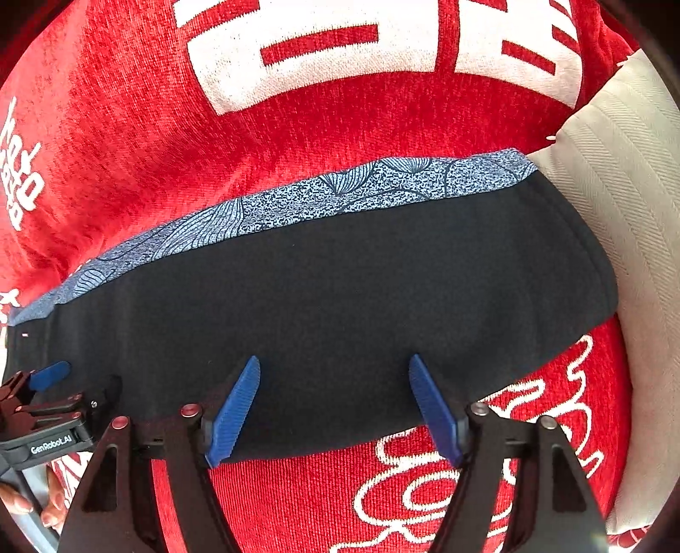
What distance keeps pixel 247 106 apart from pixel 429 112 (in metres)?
0.124

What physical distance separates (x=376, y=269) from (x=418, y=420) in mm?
84

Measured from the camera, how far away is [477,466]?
0.164ft

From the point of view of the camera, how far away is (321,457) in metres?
0.109

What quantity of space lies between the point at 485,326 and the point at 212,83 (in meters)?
0.206

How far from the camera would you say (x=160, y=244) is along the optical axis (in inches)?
6.69

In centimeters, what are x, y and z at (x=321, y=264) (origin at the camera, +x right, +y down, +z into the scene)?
(-0.8, -1.4, 15.0)

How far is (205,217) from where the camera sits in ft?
0.569

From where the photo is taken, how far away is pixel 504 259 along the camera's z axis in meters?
0.139

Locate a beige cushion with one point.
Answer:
[628,191]

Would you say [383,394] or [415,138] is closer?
[383,394]

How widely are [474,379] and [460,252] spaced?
7.4 cm

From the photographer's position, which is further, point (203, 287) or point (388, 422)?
point (203, 287)

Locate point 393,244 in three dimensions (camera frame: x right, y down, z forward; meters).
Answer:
(0.035, -0.026, 0.151)

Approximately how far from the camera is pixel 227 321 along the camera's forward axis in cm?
14.0

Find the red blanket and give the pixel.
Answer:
(127, 127)

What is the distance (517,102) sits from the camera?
127mm

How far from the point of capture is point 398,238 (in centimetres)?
15.2
